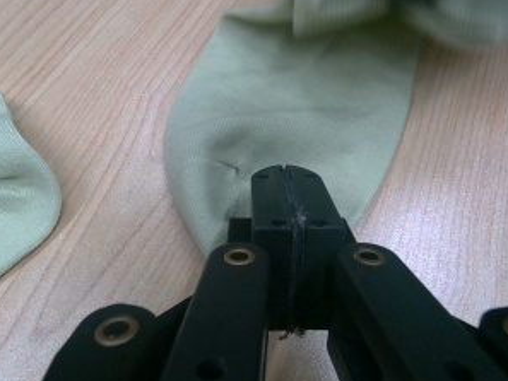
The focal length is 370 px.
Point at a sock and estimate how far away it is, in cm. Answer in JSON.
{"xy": [296, 93], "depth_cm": 11.9}
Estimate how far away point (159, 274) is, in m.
0.11
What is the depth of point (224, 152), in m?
0.10
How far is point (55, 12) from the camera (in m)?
0.15
